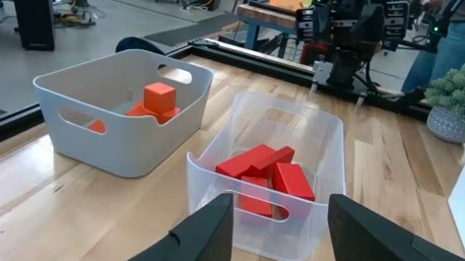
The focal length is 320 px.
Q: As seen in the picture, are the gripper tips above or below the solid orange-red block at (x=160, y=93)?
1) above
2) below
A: 2)
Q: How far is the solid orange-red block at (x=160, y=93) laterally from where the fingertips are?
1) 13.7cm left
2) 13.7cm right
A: 1)
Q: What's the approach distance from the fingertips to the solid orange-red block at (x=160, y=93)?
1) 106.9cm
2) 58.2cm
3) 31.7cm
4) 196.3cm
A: 3)
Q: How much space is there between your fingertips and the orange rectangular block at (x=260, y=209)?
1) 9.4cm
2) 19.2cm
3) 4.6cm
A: 2)
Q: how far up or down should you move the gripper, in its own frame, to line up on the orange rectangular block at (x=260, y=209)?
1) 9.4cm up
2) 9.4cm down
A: 2)
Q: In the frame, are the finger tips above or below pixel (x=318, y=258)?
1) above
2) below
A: 1)
